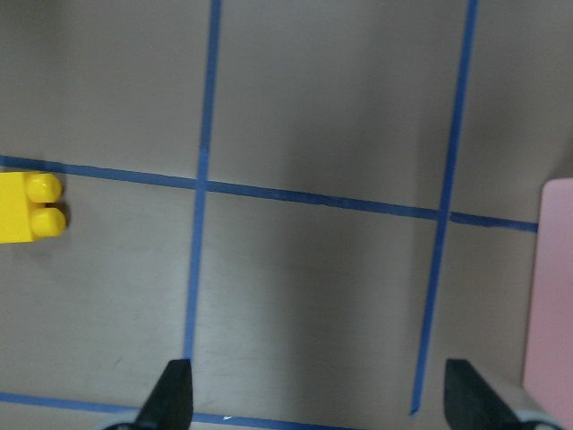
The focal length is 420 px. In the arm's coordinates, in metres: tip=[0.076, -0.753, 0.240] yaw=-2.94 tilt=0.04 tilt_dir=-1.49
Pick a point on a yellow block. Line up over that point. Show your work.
Yellow block: pixel (27, 221)
Where the gripper would land: (302, 258)
Error right in the image ≈ -0.242 m
Error up in the image ≈ 0.043 m
Image right, in the arm's axes = (cos(yaw), sin(yaw)) = (cos(-2.94), sin(-2.94)) = (-0.980, -0.200)
Image up, in the arm's axes = (-sin(yaw), cos(yaw)) = (0.200, -0.980)
Move = error right × image right + error up × image up = -0.242 × (-0.980, -0.200) + 0.043 × (0.200, -0.980) = (0.246, 0.006) m
Goal = tip + move = (0.076, -0.753) + (0.246, 0.006) = (0.322, -0.747) m
Length of the move = √(0.246² + 0.006²) = 0.246 m
Lined up already (within 0.02 m)? 0.246 ≥ 0.02, so no
